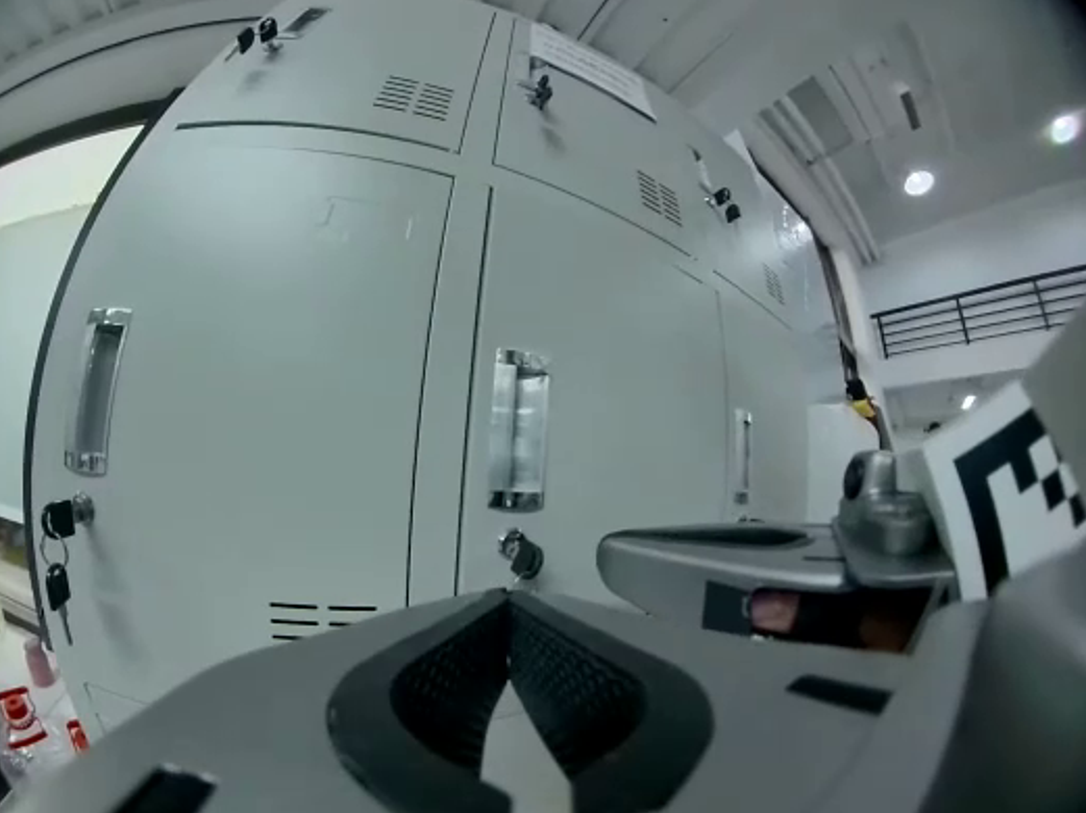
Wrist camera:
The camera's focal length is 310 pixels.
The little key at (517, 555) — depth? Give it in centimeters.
Somewhere near 19.8 centimeters.
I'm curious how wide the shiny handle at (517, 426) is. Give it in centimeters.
roughly 4.1 centimeters
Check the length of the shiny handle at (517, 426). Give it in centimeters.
About 11.2 centimeters, I think.
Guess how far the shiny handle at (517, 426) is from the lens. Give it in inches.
Its depth is about 8.6 inches.
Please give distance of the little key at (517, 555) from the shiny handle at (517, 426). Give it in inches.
My estimate is 3.4 inches.
